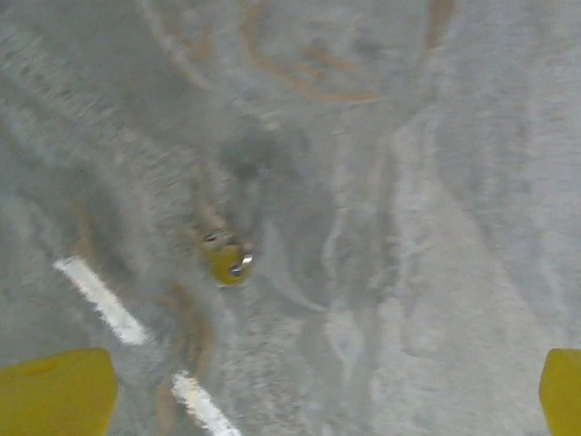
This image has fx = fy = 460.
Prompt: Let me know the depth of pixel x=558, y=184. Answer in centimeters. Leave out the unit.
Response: 16.2

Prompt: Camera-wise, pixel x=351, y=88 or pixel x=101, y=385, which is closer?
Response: pixel x=101, y=385

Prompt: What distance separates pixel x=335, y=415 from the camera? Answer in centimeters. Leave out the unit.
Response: 16.8

